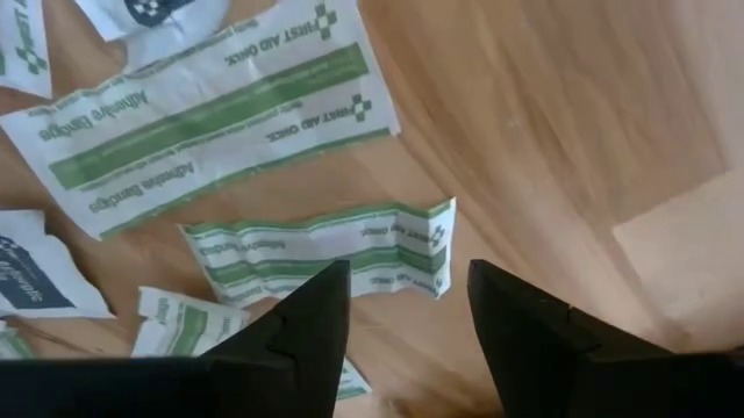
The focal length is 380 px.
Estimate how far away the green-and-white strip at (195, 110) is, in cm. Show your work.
True size ≈ 3.5 cm
Edge pixels: (175, 54), (221, 183)
Size in the image = √((221 - 175)² + (183 - 54)²) = 137 px
Distance = focal length · true size / size in the image = 380 · 3.5 / 137 = 9.7 cm
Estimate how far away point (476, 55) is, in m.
0.088
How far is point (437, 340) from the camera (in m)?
0.151
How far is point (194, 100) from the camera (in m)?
0.092
